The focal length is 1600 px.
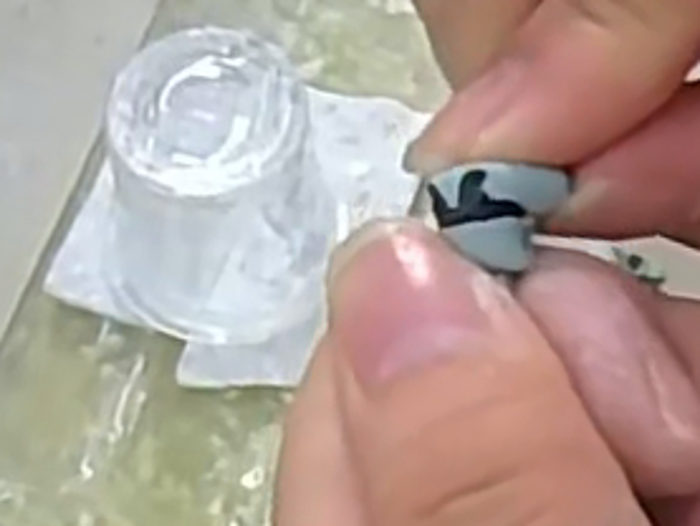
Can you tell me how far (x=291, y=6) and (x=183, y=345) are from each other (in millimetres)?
65

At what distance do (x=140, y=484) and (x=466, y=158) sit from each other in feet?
0.357

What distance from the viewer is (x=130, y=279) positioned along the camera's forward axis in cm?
24.6

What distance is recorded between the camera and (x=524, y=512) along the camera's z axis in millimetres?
124

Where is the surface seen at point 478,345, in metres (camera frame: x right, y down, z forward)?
(0.011, 0.007, 0.136)

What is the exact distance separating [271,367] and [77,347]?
30 millimetres

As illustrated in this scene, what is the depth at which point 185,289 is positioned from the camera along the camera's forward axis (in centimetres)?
24.4

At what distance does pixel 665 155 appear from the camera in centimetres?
14.5

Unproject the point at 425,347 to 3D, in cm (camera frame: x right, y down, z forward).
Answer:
(0.7, 0.7, 13.7)

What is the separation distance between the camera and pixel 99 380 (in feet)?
0.795

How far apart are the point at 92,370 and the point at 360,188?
0.050 meters

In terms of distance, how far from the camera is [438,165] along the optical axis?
14.5 centimetres

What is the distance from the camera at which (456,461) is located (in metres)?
0.127

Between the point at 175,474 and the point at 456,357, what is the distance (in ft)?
0.358

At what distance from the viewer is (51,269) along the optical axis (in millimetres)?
249

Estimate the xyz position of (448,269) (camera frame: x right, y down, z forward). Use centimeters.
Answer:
(0.9, 0.1, 14.1)

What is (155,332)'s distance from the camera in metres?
0.243
